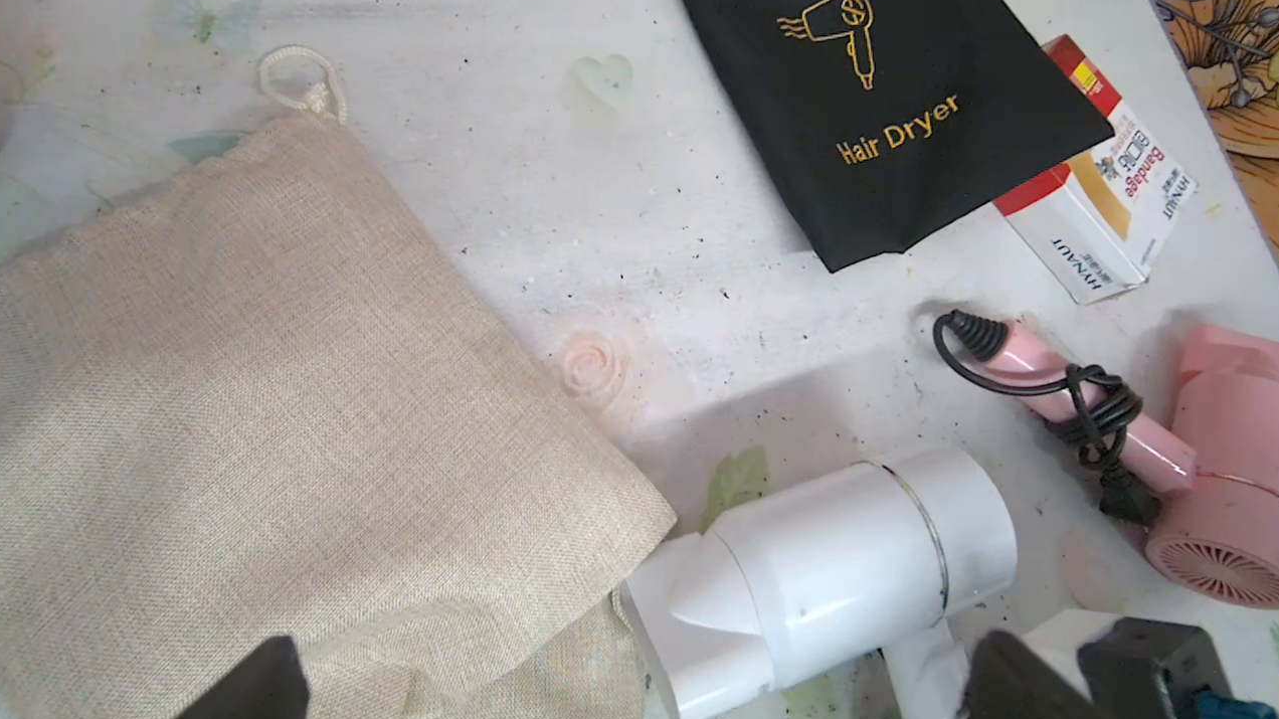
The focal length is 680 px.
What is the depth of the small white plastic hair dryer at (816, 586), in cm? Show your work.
Actual size ≈ 14.8 cm
Edge pixels: (639, 566), (972, 605)
Size in the image = √((972 − 639)² + (605 − 566)²) = 335 px
Depth = focal length × actual size / size in the image = 680 × 14.8 / 335 = 30.0 cm
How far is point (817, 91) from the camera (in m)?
0.42
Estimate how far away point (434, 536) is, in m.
0.28
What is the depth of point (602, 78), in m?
0.38
